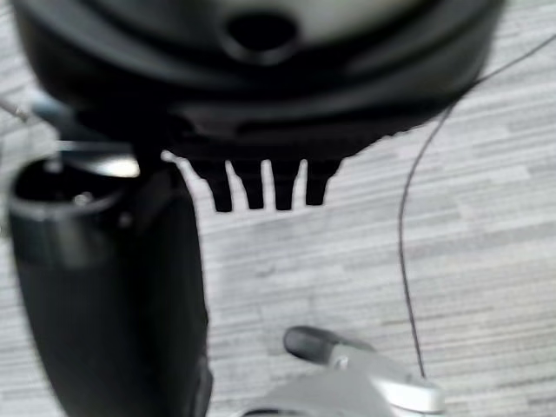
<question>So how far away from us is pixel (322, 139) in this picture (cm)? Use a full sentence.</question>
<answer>The depth of pixel (322, 139) is 6.4 cm.</answer>
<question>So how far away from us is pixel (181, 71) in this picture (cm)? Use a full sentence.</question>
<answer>The depth of pixel (181, 71) is 4.7 cm.</answer>
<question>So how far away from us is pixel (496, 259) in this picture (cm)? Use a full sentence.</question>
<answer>The depth of pixel (496, 259) is 56.4 cm.</answer>
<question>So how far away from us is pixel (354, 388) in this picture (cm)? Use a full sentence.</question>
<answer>The depth of pixel (354, 388) is 24.0 cm.</answer>
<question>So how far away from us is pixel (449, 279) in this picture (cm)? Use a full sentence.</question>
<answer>The depth of pixel (449, 279) is 56.7 cm.</answer>
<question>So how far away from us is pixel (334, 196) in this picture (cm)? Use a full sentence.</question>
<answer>The depth of pixel (334, 196) is 64.6 cm.</answer>
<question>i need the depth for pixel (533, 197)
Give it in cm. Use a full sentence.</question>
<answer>The camera is separated from pixel (533, 197) by 58.1 cm.</answer>
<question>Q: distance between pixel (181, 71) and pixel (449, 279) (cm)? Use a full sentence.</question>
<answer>The segment joining pixel (181, 71) and pixel (449, 279) has a length of 66.9 cm.</answer>
